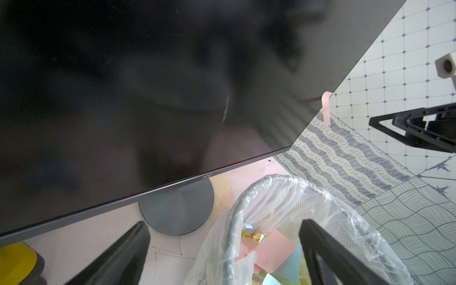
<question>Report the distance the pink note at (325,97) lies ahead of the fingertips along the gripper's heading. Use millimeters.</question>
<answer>306 millimeters ahead.</answer>
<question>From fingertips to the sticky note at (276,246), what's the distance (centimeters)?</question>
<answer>Roughly 24.5 centimeters.</answer>
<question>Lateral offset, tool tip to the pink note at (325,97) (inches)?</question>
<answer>It comes to 9.1 inches right.</answer>
